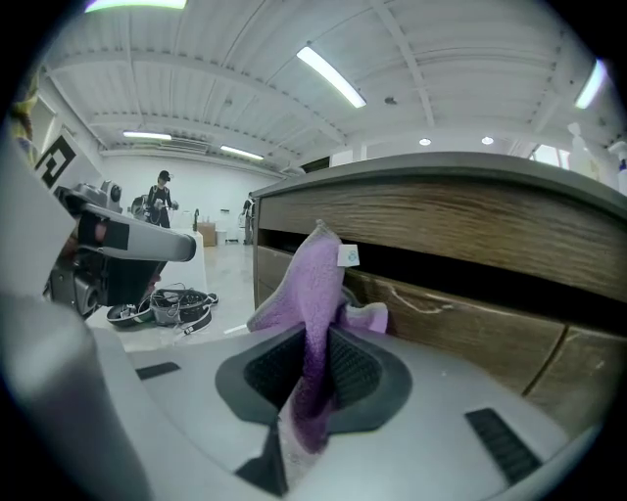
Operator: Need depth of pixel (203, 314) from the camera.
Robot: 88.0 centimeters
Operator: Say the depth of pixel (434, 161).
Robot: 7.3 centimeters
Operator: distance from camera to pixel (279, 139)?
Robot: 321.5 centimeters
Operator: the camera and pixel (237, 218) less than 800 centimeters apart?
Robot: yes
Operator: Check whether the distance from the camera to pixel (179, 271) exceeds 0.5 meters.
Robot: yes
